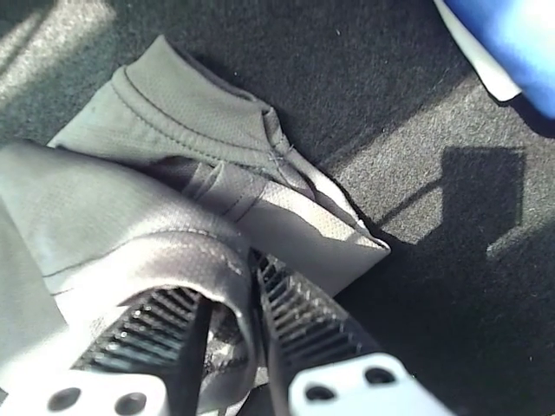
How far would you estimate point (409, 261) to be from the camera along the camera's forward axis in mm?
181

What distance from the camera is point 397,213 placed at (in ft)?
0.58

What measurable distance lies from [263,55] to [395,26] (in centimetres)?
5.4

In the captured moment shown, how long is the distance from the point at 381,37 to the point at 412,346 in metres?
0.14

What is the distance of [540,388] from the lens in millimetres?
197

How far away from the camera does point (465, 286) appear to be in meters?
0.18

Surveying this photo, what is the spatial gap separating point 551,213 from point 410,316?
7.7cm

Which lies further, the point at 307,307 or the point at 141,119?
the point at 141,119

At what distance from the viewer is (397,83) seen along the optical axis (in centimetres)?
16.3

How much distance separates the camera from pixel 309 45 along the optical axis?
16.0cm

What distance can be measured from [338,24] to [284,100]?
36mm

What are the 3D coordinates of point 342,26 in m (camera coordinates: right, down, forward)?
(0.030, -0.070, 0.158)

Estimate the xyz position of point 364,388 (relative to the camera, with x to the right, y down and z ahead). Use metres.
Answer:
(0.018, 0.034, 0.073)

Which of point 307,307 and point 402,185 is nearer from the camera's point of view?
point 307,307

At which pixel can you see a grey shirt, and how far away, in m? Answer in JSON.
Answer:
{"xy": [182, 138], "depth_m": 0.147}

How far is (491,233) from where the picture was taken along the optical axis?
178 millimetres

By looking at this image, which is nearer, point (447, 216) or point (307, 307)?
point (307, 307)

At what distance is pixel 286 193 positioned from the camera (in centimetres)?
16.0
